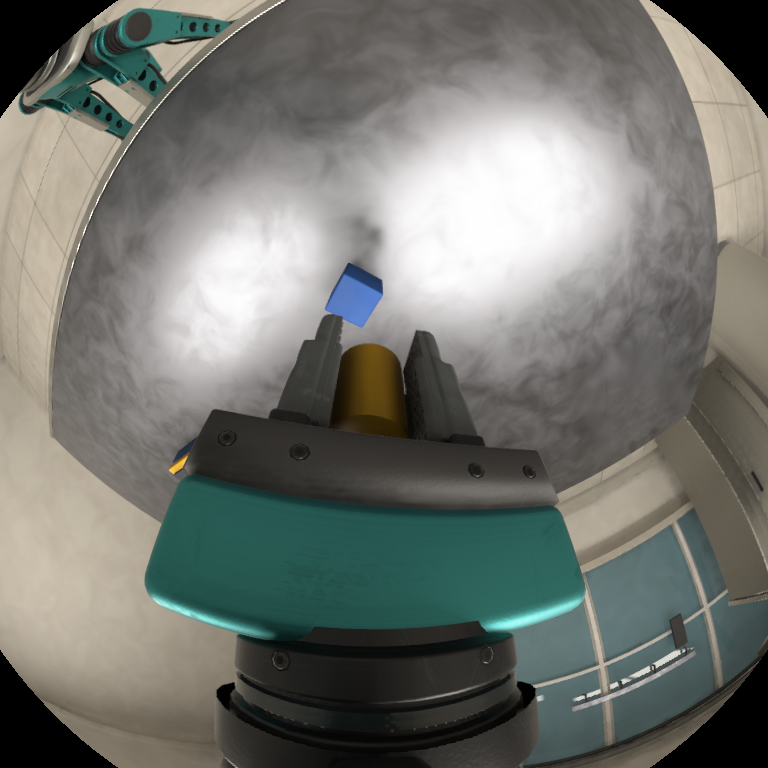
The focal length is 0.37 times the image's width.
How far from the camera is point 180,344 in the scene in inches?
13.07

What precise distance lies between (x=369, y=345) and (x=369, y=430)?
0.055 m

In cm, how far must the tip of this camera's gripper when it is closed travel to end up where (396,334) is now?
19.1

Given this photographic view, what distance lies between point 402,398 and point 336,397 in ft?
0.100

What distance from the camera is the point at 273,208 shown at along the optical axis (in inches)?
9.37

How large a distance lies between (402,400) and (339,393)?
1.14 inches

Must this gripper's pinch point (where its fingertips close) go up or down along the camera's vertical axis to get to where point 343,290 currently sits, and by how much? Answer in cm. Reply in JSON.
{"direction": "up", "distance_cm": 6.7}

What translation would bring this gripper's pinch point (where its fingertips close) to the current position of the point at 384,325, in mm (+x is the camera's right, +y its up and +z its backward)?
(6, 48, -178)

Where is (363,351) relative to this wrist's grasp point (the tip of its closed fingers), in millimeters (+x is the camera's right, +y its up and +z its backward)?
(-6, -5, 7)

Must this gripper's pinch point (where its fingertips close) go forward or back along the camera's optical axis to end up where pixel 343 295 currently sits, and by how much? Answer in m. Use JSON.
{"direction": "forward", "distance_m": 0.105}

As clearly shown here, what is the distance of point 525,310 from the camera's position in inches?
12.47

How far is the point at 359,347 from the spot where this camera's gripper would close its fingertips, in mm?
9

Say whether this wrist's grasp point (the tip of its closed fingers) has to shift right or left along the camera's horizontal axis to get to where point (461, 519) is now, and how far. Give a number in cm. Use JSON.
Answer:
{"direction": "right", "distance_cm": 2.1}

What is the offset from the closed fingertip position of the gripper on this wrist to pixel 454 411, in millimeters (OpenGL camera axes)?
(30, -31, 54)

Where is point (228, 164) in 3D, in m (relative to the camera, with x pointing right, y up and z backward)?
(-0.163, 0.230, -0.199)

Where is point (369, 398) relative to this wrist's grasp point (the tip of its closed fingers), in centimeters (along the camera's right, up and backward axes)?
(-0.1, -2.7, 3.6)

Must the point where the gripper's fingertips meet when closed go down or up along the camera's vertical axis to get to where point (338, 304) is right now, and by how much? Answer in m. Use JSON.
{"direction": "up", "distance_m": 0.055}

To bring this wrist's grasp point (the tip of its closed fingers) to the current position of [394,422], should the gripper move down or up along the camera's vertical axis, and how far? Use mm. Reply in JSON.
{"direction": "down", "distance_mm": 37}

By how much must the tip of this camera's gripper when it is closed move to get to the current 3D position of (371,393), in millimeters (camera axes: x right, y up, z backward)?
(0, -25, 33)

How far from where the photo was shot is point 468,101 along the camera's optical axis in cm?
16.8
